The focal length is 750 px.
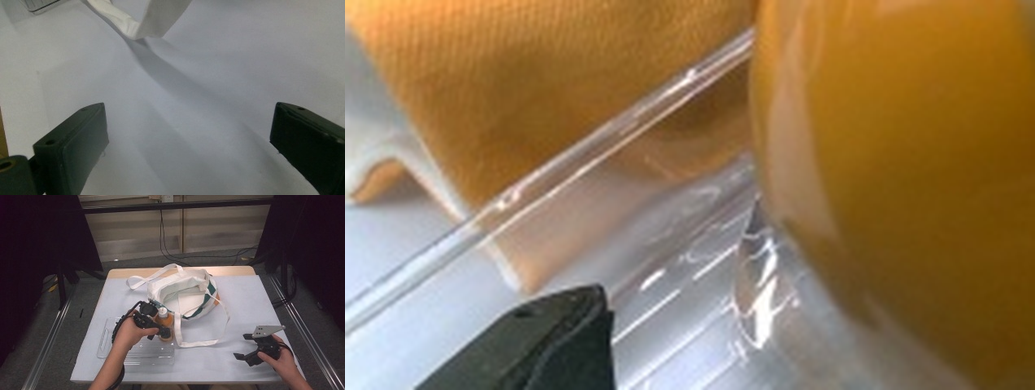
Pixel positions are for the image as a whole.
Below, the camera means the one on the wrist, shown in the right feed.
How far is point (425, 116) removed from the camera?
0.10 meters

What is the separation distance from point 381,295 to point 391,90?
0.09m

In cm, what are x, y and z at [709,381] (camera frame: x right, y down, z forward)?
(0.4, 4.2, 17.0)

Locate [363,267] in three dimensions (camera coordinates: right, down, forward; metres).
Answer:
(-0.070, 0.017, 0.180)

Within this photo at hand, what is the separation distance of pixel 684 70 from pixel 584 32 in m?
0.02

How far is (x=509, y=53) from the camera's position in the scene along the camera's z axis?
0.342 feet

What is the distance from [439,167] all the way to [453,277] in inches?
2.91

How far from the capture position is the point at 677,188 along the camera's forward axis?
181 mm

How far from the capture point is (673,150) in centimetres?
13.8

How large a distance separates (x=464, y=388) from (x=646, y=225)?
0.346 ft

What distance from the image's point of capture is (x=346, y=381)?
0.570 ft

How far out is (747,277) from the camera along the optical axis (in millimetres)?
173

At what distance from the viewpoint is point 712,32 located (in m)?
0.12

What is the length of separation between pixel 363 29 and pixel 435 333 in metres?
0.09

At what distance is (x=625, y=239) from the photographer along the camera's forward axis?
17.9 cm

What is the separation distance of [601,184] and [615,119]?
0.02 metres

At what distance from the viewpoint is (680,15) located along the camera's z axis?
4.54 inches

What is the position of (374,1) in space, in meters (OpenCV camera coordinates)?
(-0.035, -0.022, 0.098)
